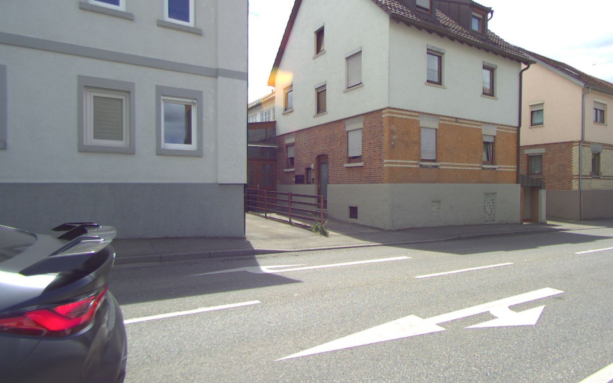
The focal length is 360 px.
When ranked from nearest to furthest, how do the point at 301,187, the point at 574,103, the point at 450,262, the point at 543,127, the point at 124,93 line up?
the point at 450,262
the point at 124,93
the point at 301,187
the point at 574,103
the point at 543,127

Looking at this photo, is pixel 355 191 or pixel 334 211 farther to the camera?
pixel 334 211

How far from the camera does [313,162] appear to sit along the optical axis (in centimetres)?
1718

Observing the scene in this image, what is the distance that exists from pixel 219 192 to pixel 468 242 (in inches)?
295

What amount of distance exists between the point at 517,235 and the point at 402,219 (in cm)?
391

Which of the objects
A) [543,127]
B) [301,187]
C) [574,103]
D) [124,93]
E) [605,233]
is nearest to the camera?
[124,93]

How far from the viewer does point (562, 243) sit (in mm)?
10769

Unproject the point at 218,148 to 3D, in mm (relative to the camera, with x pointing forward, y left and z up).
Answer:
(9545, 2365, 1106)

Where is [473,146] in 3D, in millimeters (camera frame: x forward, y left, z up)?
(15836, -7310, 1890)

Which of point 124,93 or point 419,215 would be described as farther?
point 419,215

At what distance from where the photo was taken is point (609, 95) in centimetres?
2332

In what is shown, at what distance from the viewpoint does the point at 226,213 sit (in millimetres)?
9721

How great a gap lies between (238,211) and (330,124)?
750cm

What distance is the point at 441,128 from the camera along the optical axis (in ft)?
48.2

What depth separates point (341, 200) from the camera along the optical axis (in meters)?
15.3

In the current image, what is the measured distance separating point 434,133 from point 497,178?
4763 millimetres

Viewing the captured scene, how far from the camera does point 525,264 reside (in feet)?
24.5

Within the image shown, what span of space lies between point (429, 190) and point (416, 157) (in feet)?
4.75

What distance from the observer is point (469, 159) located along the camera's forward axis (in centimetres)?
1576

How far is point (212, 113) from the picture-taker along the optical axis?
31.2ft

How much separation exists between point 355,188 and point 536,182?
10864mm

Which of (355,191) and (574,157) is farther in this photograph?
(574,157)

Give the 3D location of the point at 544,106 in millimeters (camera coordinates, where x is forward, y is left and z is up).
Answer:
(22443, -14731, 5095)
